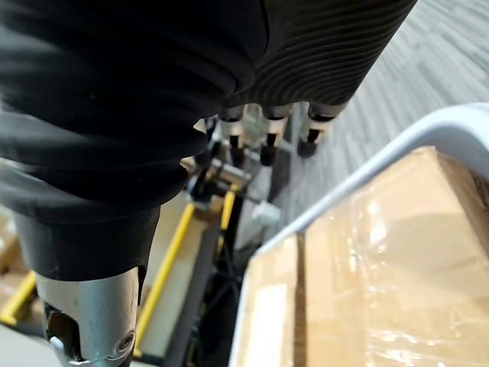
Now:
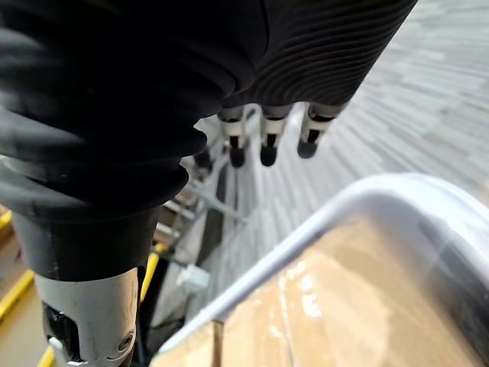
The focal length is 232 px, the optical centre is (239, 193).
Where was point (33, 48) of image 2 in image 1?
on the gripper
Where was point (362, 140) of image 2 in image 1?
[462, 51]
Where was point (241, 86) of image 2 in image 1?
on the gripper
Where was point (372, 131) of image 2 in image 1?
[475, 38]
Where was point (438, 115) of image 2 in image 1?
out of view
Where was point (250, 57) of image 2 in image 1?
on the gripper
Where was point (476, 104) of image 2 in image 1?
out of view
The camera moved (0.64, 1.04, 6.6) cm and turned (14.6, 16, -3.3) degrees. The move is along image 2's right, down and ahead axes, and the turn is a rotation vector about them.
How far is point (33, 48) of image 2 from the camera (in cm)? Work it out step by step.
Same point in image 1: it moves with the camera, so can't triangulate
Estimated depth ≈ 4.0 cm
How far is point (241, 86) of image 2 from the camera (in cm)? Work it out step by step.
Same point in image 1: it moves with the camera, so can't triangulate
Estimated depth ≈ 6.7 cm
